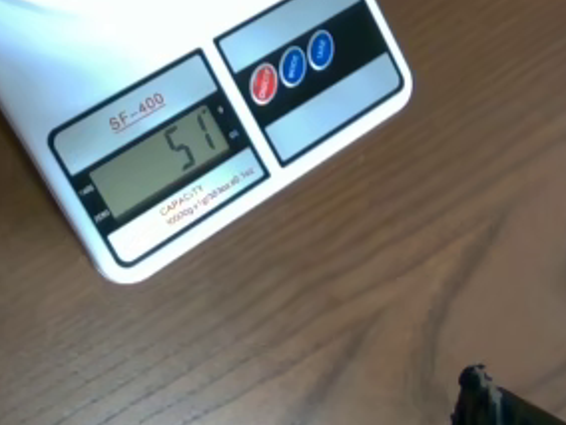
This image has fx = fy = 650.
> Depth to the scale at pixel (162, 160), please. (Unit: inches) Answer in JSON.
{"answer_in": 9.0}
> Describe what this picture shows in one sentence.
A white digital scale with a small display and three buttons sits on a brown wood-grain surface, with a dark object poking in at the bottom right corner.
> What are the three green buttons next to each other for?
The three buttons aren't green; one is red and two are blue.
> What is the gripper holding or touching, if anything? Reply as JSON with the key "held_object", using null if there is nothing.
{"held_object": null}
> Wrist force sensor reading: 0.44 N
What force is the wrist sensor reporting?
0.44 N
